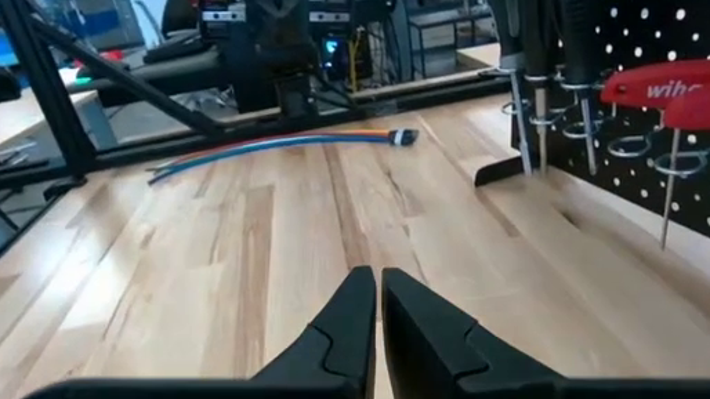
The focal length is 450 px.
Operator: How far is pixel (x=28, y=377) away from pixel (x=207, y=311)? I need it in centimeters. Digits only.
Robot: 13.5
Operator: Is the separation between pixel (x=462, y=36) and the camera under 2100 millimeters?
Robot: no
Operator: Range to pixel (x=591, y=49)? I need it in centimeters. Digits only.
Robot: 31.8
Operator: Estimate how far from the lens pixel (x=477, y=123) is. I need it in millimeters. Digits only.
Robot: 646
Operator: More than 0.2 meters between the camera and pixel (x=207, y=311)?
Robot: yes
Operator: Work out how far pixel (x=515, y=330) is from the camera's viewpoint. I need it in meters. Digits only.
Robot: 0.294
